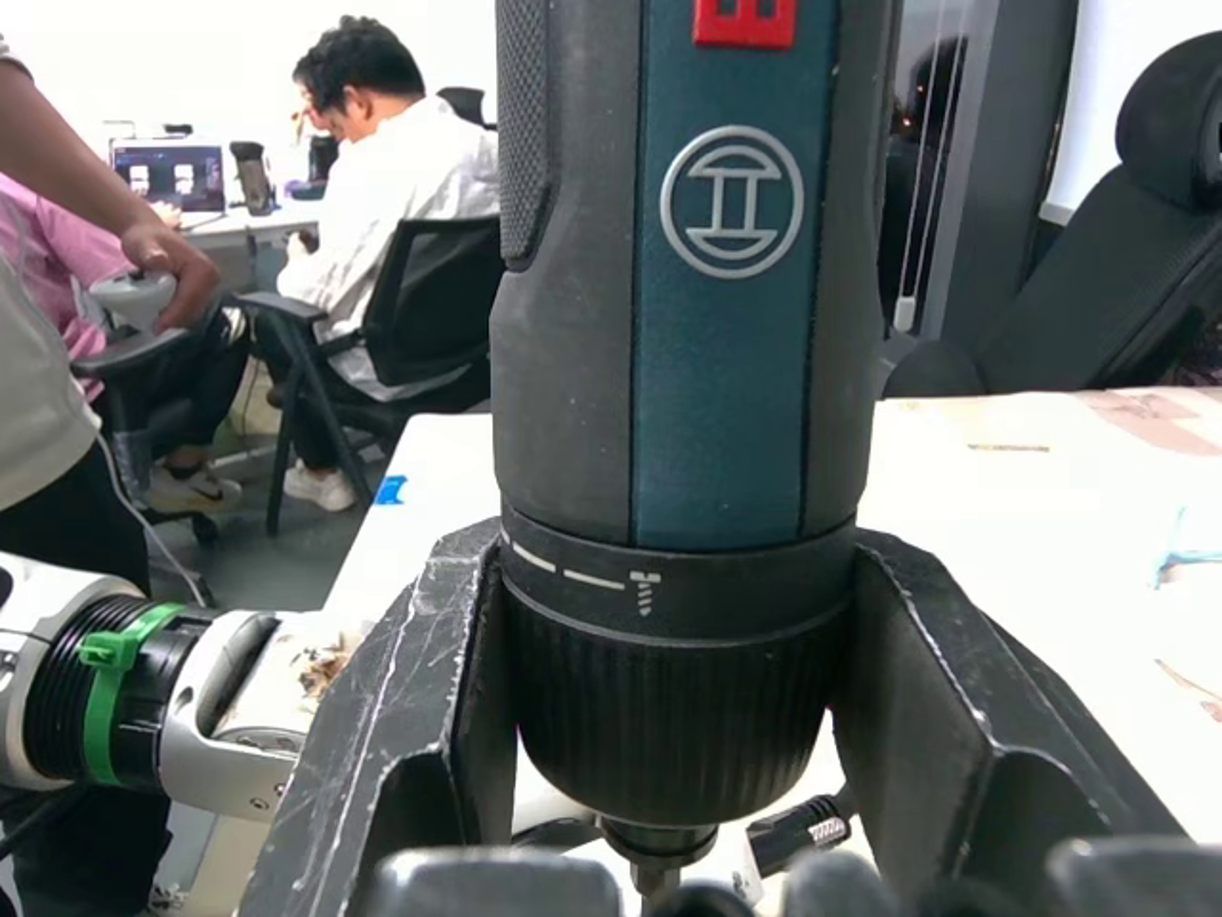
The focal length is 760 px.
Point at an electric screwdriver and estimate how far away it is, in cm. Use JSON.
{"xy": [684, 316], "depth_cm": 6.5}
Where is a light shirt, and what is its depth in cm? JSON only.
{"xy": [426, 167], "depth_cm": 144.6}
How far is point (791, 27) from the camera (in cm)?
6.1
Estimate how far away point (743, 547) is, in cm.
6.9
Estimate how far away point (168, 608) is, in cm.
23.4
